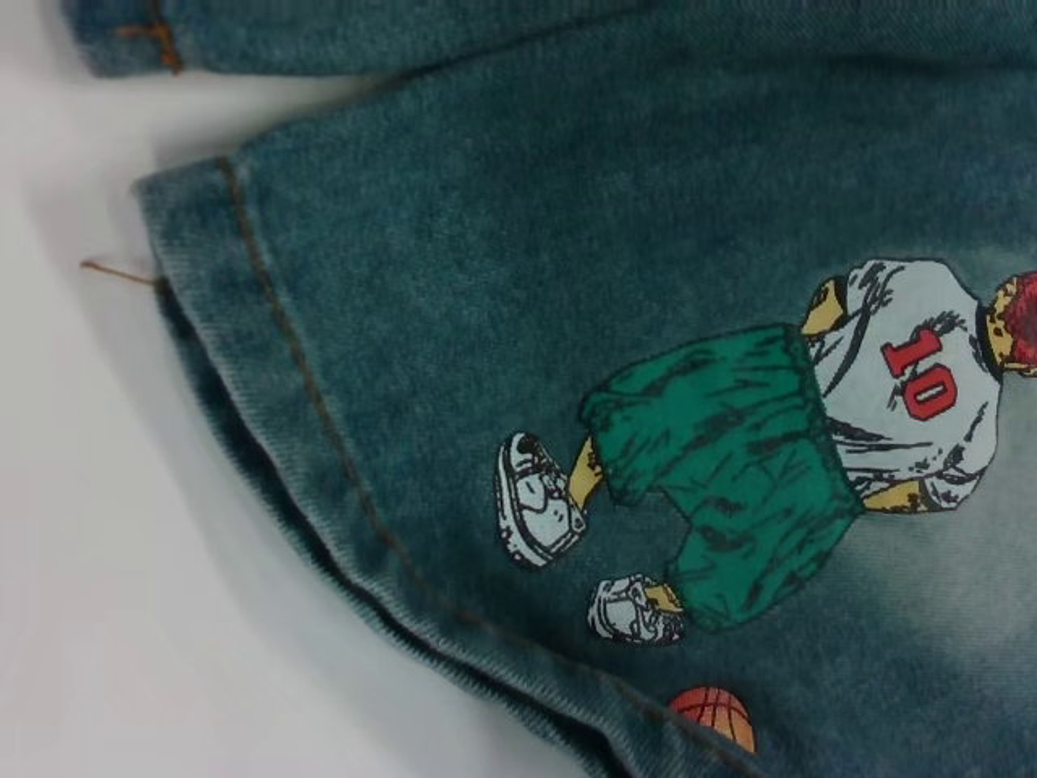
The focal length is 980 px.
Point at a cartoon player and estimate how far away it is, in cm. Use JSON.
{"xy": [775, 433], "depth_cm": 22.1}
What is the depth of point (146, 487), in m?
0.171
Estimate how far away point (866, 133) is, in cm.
22.9
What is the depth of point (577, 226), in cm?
20.3
